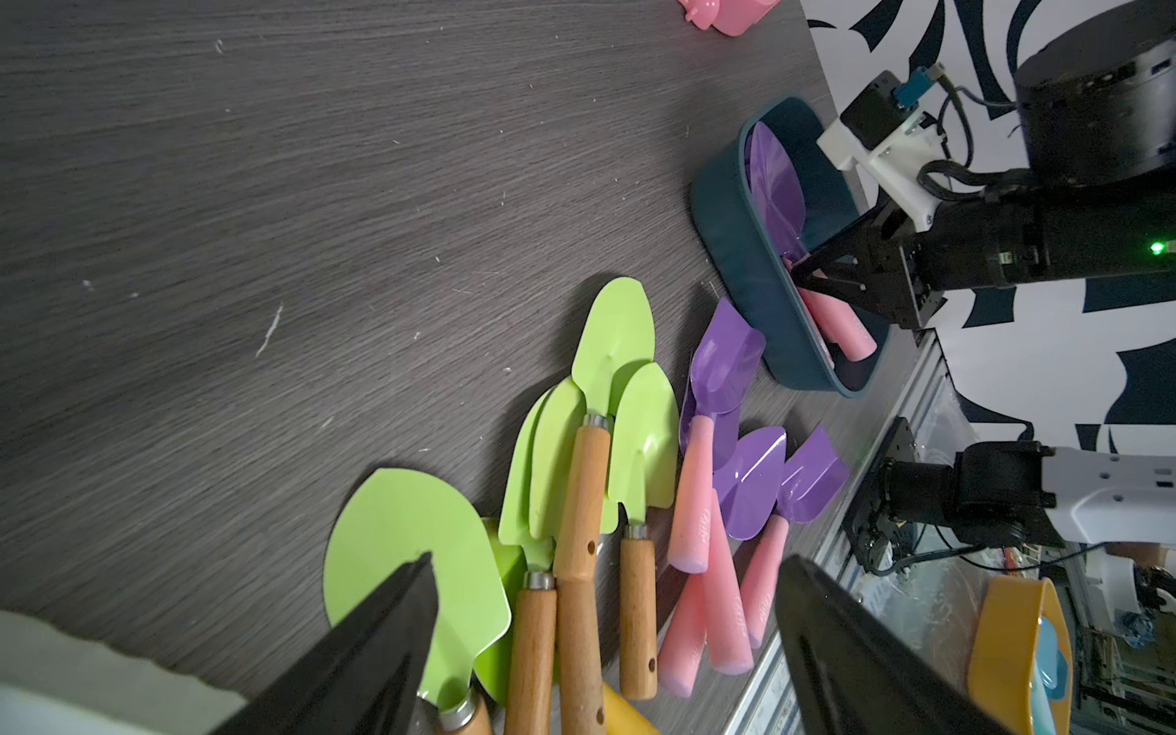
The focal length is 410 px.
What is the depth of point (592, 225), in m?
0.294
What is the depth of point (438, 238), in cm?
22.9
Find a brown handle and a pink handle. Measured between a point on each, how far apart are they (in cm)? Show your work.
Brown handle: pixel (639, 572), depth ≈ 25.2 cm
Pink handle: pixel (696, 483), depth ≈ 27.5 cm
Gap in the image plane ≈ 6.0 cm
Depth gap = 27.5 − 25.2 = 2.3 cm
Total distance = √(gap in the image plane² + depth gap²) = √(6.0² + 2.3²) = 6.4 cm
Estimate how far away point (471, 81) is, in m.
0.253
